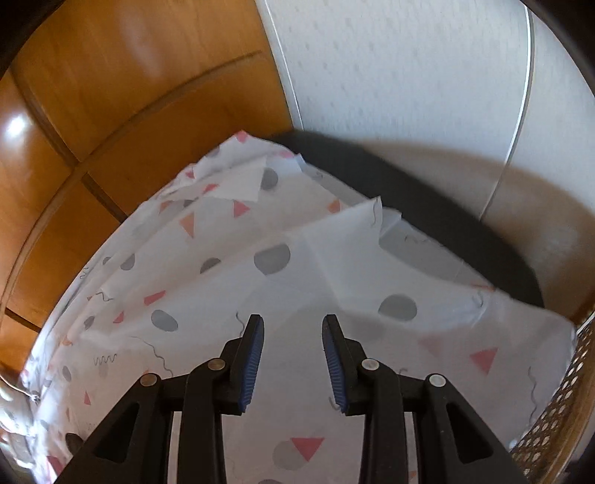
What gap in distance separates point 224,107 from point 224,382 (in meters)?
0.418

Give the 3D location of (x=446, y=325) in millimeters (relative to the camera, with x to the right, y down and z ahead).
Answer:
(127, 55, 153)

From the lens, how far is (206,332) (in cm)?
20.9

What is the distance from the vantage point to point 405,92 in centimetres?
20.5

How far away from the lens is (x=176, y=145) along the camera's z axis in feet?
1.044

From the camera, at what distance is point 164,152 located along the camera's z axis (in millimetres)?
312

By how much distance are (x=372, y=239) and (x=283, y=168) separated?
0.165 m

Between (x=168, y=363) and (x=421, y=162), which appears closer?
(x=168, y=363)

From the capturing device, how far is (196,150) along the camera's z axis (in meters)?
0.348

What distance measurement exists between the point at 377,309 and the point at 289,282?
0.076m

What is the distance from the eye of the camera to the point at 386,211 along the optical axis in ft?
0.805

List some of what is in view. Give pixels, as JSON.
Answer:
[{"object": "perforated basket", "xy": [554, 410]}]

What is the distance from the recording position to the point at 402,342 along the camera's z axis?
0.172 m

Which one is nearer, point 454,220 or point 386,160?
point 454,220

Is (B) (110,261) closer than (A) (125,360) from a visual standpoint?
No

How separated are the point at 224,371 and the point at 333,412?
13.4 centimetres

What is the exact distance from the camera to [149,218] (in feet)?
1.088

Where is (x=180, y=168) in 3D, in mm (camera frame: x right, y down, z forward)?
(-200, -162, 349)
